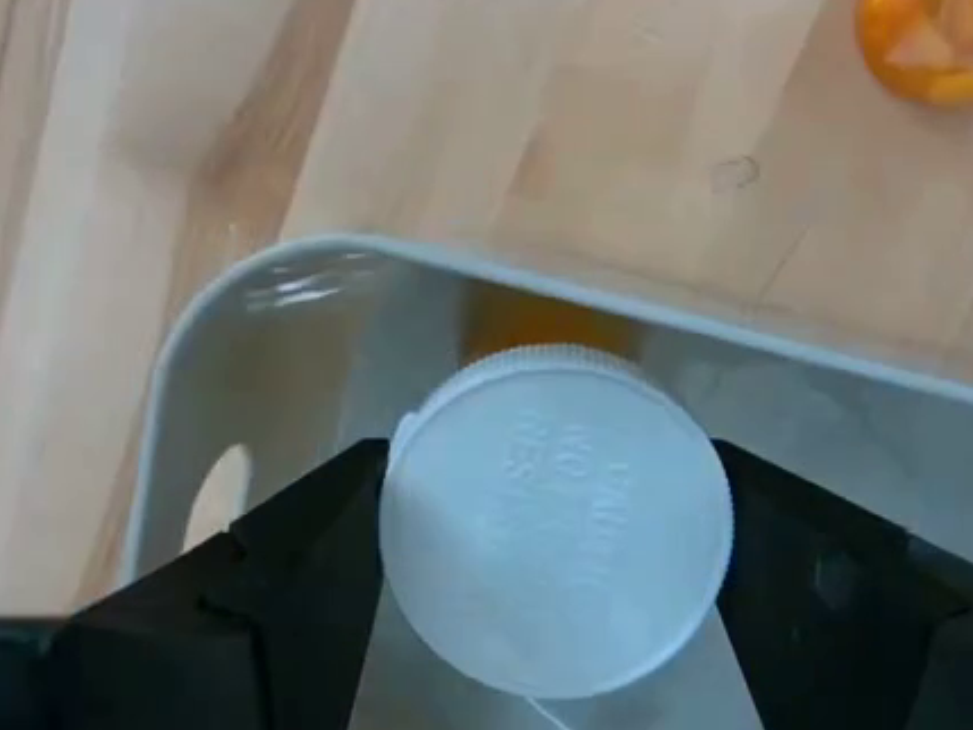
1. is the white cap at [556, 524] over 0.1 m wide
No
